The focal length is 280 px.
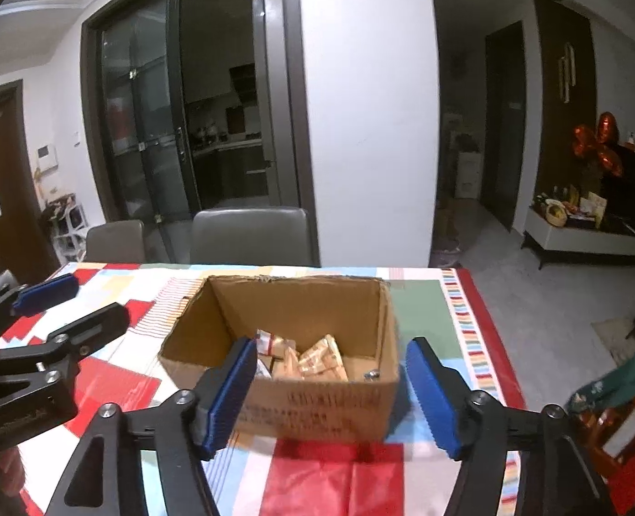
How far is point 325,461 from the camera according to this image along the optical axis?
27.0 cm

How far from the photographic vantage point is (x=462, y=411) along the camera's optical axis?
0.236ft

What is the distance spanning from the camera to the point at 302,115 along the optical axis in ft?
3.865

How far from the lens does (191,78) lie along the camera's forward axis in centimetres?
292.3

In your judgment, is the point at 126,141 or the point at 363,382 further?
the point at 126,141

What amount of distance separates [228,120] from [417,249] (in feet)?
10.685

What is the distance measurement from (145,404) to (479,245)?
2.436 metres

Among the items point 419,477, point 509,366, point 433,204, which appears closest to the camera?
point 419,477

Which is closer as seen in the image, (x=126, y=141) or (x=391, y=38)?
(x=391, y=38)

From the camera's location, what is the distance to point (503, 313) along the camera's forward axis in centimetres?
139.3

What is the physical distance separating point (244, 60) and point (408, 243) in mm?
3050

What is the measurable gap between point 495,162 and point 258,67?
2.630 metres

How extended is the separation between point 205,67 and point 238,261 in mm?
3479

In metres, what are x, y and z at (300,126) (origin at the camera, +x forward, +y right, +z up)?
(1.206, -0.085, 0.608)

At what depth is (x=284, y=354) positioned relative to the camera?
394 mm

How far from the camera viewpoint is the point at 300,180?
134.1 cm

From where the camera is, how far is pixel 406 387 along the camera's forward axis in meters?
0.351

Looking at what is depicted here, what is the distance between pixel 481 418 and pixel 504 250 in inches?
96.91

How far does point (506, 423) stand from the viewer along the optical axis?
0.201ft

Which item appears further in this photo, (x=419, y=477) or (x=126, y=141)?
(x=126, y=141)

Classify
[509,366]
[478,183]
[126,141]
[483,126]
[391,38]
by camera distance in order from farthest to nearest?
[478,183], [483,126], [126,141], [391,38], [509,366]

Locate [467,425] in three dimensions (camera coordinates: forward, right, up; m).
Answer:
(0.067, 0.046, -0.052)

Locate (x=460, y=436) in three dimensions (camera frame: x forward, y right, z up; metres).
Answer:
(0.064, 0.042, -0.054)
